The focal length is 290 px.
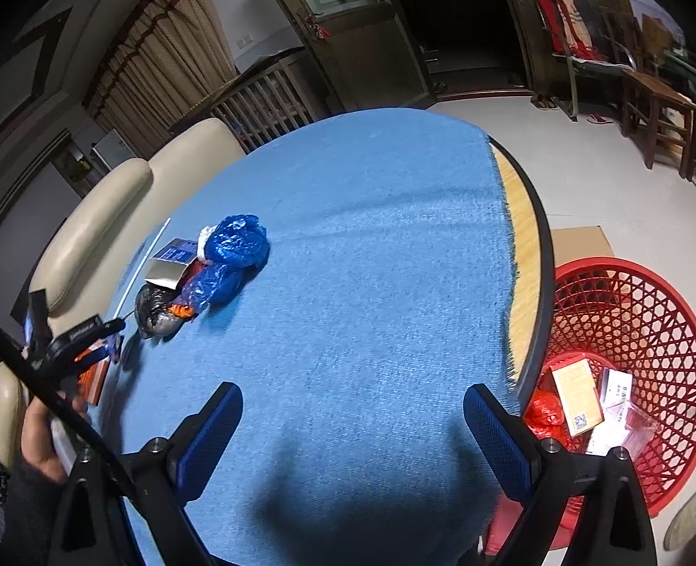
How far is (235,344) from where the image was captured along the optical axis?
9.92 inches

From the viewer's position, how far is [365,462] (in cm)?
14.3

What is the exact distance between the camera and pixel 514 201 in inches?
8.59

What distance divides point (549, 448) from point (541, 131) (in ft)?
6.319

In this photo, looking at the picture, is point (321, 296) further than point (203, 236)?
No

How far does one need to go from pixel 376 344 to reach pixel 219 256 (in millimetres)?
185

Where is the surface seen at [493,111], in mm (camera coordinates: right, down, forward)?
(1045, -1269, 1617)

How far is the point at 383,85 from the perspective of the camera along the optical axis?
167.4cm

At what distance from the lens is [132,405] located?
10.57 inches

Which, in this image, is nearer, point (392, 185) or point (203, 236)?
point (392, 185)

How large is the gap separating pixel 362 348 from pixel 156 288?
11.64 inches

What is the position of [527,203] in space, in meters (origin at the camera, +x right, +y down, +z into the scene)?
(0.158, -0.073, 0.211)

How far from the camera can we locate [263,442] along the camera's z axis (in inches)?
6.95

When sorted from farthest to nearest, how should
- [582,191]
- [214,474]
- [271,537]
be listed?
1. [582,191]
2. [214,474]
3. [271,537]

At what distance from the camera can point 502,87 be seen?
72.13 inches

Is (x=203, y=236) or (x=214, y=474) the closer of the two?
(x=214, y=474)

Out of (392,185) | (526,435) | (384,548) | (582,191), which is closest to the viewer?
(526,435)

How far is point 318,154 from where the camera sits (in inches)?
18.15

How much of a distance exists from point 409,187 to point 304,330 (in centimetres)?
18.3

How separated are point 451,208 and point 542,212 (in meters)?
0.086

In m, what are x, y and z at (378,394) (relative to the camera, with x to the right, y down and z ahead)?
(0.019, 0.069, 0.168)

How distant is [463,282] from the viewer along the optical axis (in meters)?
0.193

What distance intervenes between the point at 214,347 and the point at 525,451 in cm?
27.6
